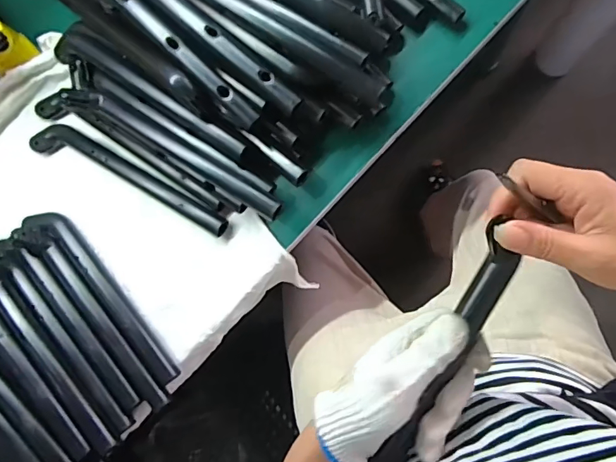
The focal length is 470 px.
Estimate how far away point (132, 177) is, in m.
0.51
